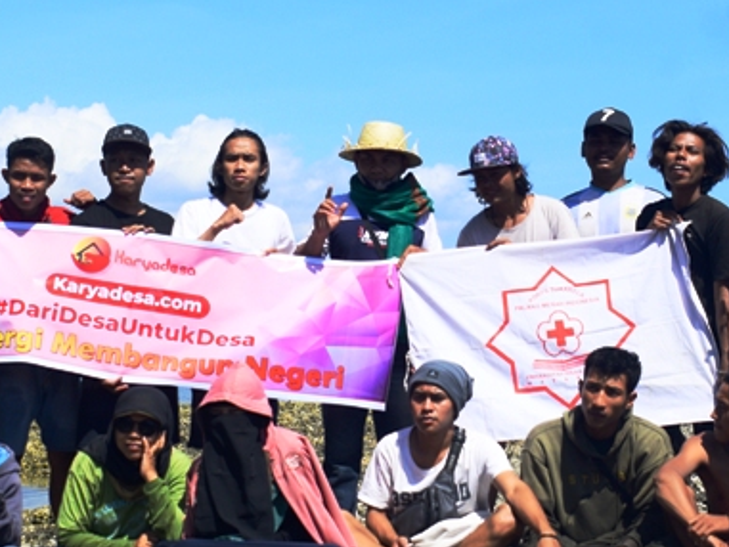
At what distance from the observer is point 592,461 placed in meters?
7.15

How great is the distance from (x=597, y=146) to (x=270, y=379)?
254 centimetres

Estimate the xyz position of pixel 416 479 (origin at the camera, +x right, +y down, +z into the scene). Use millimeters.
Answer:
(280, 1116, 7204)

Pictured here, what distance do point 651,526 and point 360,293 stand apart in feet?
8.59

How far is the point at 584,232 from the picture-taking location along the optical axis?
866cm

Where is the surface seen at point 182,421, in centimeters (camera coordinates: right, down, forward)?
(-351, 287, 2566)

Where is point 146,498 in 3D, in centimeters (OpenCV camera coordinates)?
(-118, 121, 714)

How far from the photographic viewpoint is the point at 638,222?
830cm

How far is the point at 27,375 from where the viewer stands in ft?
27.6

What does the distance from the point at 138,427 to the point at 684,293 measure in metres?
3.58

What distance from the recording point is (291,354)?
868 cm

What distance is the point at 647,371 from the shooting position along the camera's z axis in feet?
27.9

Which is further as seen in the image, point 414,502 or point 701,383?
point 701,383

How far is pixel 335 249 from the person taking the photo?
863 centimetres

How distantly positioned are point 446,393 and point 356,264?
1859mm

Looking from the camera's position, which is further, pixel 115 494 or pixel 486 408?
pixel 486 408

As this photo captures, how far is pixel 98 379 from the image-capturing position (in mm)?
8419

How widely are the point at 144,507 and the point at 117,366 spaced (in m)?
1.54

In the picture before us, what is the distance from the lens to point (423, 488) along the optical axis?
23.4 feet

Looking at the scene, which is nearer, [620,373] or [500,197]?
[620,373]

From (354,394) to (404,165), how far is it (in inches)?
59.5
